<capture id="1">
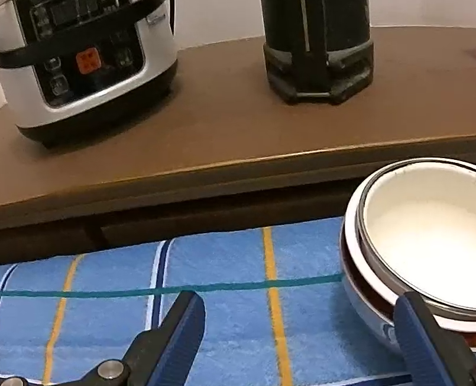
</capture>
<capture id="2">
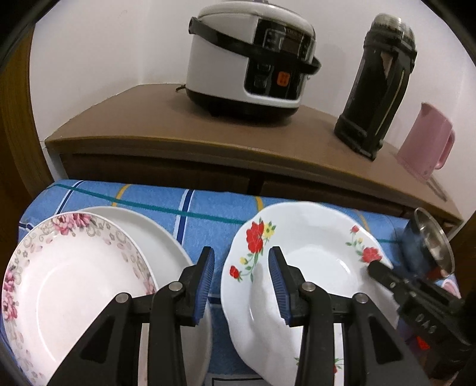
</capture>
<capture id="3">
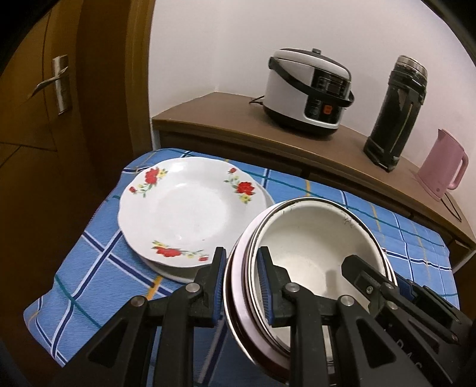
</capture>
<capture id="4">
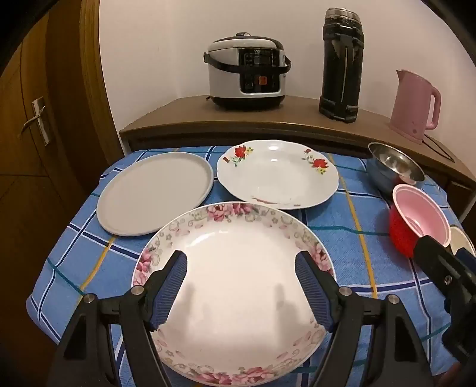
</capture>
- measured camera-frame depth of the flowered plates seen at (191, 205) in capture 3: 9.6 inches
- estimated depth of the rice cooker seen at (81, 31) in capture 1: 11.2 inches
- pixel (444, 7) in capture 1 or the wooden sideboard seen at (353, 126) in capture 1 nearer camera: The wooden sideboard seen at (353, 126) in capture 1
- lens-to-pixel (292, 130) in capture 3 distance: 16.0 inches
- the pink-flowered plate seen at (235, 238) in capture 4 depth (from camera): 7.6 inches
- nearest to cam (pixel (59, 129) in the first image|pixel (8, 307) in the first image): Pixel (8, 307) in the first image
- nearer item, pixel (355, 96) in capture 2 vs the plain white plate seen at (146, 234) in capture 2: The plain white plate seen at (146, 234) in capture 2
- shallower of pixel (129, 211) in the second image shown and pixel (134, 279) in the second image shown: Pixel (134, 279) in the second image shown
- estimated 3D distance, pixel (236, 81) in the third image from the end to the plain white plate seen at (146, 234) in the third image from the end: 8.4 inches
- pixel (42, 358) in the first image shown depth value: 8.2 inches
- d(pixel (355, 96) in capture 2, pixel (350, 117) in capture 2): 1.9 inches
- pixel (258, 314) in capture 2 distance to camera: 4.5 inches
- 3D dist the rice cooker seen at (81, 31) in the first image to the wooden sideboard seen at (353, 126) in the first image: 10.0 inches
